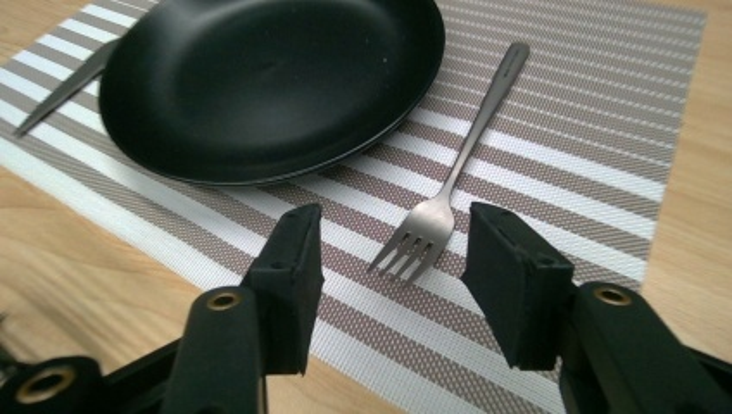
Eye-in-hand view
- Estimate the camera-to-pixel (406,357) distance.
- 155 mm
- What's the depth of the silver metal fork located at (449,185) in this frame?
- 193 mm
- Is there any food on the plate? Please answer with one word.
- No
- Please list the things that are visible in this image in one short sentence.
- The image shows a black plate, a fork, a knife, a striped placemat, a wooden surface and black gripper fingers.
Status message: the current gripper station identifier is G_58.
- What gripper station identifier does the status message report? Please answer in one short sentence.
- The reported gripper station identifier is G_58.
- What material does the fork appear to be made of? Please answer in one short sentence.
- The fork appears to be made of metal.
